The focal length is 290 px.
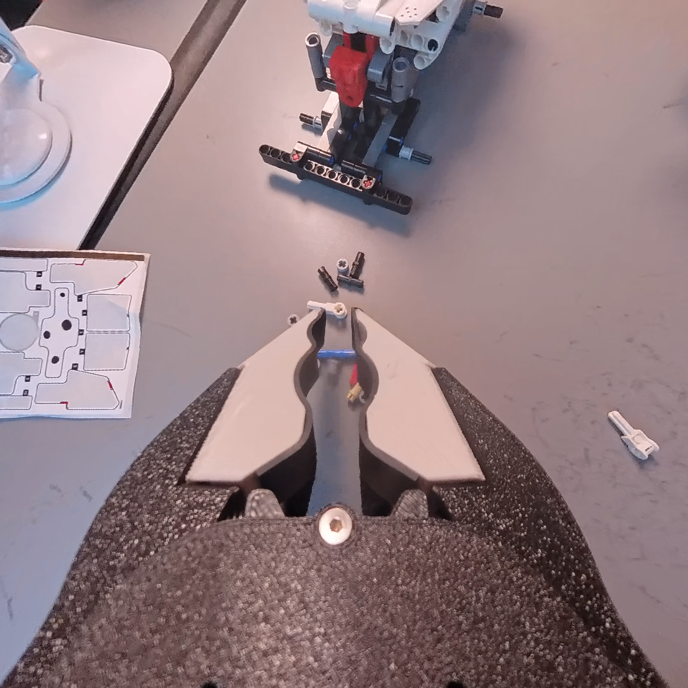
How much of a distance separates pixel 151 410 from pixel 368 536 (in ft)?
0.56

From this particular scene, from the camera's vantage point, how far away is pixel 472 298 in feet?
0.55

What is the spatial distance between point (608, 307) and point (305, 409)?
7.14 inches

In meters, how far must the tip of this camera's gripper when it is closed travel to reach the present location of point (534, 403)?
0.11

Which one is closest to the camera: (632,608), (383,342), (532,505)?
(532,505)

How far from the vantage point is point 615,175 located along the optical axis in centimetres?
17.5

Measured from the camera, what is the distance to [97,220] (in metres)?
0.20

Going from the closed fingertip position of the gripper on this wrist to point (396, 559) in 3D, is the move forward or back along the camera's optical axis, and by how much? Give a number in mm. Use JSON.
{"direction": "back", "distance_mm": 105}

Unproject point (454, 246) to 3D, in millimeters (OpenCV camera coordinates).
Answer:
(67, -59, 176)

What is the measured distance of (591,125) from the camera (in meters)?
0.18

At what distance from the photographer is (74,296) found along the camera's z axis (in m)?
0.18

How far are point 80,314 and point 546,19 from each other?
14.60 inches

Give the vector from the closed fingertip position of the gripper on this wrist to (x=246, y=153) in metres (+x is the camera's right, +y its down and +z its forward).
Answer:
(-0.068, -0.118, 0.049)

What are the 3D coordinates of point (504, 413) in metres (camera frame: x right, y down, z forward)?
(0.086, 0.037, 0.155)

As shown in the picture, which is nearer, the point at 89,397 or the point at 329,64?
the point at 329,64

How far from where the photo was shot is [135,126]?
0.21 meters

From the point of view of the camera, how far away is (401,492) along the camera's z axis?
0.07 m

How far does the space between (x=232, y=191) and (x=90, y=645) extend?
0.716ft

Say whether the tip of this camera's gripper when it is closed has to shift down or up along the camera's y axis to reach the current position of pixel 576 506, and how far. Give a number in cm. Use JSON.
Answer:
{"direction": "down", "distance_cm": 9.5}

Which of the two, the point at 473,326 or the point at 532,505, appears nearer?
the point at 532,505

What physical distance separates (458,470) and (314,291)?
13.6 cm

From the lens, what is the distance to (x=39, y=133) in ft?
0.68

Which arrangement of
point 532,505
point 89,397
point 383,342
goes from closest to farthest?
1. point 532,505
2. point 383,342
3. point 89,397

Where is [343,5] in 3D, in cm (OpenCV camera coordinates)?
(0.0, -14.4, 12.3)

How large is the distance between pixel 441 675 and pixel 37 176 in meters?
0.32

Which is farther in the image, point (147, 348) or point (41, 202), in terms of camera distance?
point (41, 202)

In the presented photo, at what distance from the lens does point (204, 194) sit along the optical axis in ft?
0.65
